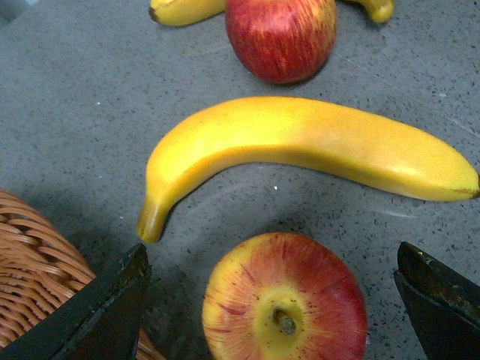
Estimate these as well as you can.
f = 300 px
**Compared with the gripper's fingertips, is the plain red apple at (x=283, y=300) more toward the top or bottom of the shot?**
bottom

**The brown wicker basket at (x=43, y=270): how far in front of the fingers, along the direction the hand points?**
19mm

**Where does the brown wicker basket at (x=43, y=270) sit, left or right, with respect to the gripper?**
left

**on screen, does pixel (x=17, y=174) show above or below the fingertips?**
above

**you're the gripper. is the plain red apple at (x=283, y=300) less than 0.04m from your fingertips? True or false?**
true

